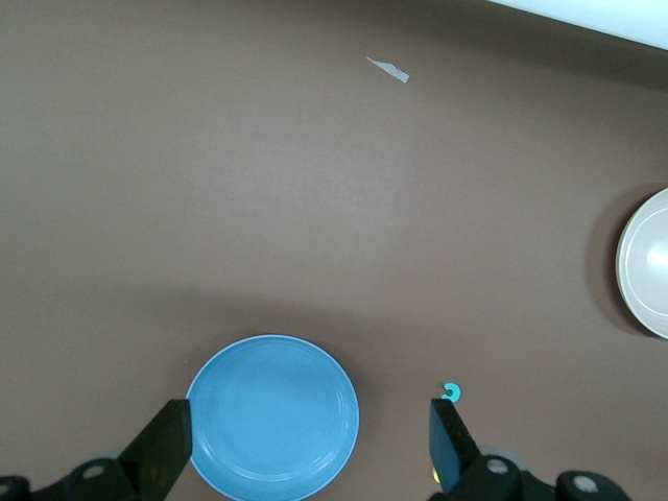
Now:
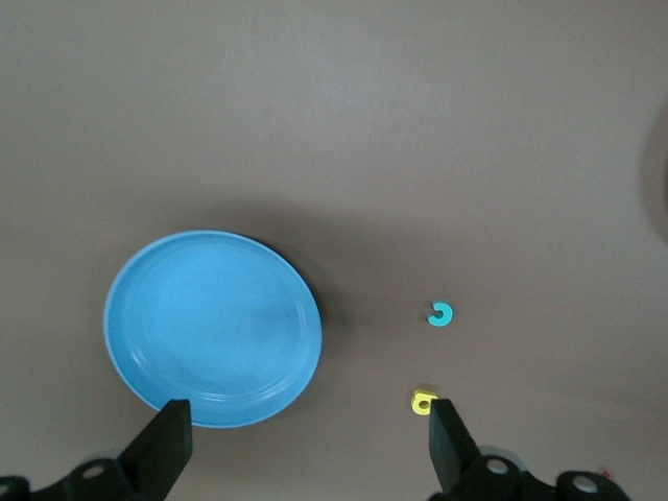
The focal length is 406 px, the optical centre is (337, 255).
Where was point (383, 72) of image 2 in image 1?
[393, 211]
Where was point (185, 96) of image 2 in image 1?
[249, 235]
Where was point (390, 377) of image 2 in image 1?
[416, 447]
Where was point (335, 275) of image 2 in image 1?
[366, 363]
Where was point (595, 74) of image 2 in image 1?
[540, 204]
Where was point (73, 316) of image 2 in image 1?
[150, 413]
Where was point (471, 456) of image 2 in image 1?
on the gripper
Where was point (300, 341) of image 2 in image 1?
[340, 421]
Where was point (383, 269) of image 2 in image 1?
[403, 356]
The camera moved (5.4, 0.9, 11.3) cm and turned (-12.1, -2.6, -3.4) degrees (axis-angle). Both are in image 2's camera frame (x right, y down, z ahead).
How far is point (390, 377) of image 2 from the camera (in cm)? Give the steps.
In image 1: (416, 447)
Lens distortion: small
With the camera's turn undone = (416, 447) rotated by (12.1, 2.6, 3.4) degrees = (420, 356)
Shift in x = 420 - 390 = 30 px
Pixels from centre = 420 - 337 = 83 px
Depth = (focal length * move right - pixels from centre * move ahead) / shift = (406 * 5.4 - 83 * 11.3) / 30 = (2192.4 - 937.9) / 30 = 1254.5 / 30 = 41.8 cm
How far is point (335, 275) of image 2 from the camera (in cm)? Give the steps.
In image 1: (366, 363)
Lens distortion: small
With the camera's turn undone = (366, 363) rotated by (12.1, 2.6, 3.4) degrees = (380, 277)
Shift in x = 380 - 335 = 45 px
Pixels from centre = 380 - 337 = 43 px
Depth = (focal length * move right - pixels from centre * move ahead) / shift = (406 * 5.4 - 43 * 11.3) / 45 = (2192.4 - 485.9) / 45 = 1706.5 / 45 = 37.9 cm
